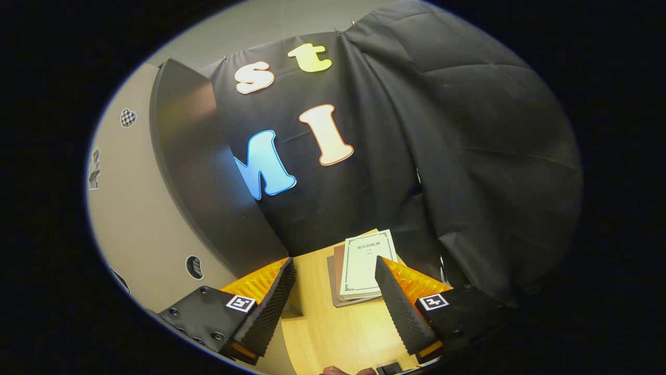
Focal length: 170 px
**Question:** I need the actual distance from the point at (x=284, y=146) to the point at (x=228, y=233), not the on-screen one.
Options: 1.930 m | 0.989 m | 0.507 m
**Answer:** 0.507 m

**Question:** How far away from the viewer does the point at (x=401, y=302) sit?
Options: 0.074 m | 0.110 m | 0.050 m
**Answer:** 0.074 m

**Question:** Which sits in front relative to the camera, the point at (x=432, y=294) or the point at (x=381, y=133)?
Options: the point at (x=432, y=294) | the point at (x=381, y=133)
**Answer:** the point at (x=432, y=294)

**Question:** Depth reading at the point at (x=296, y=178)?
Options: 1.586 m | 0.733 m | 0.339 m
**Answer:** 0.733 m

